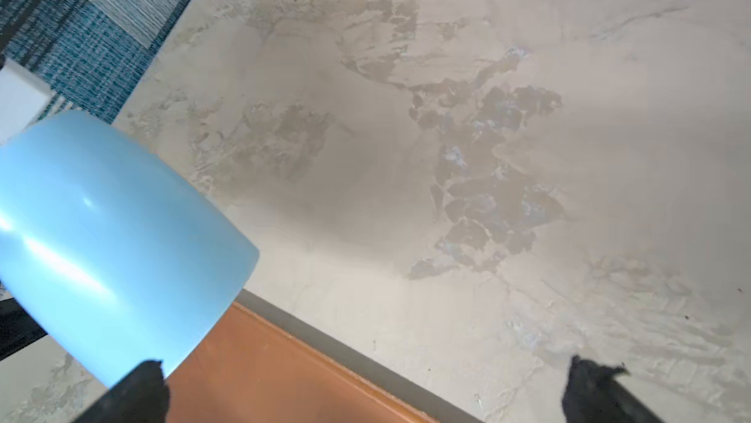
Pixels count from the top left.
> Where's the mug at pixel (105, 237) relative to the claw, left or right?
Left.
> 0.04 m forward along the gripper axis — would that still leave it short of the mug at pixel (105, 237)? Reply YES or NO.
YES.
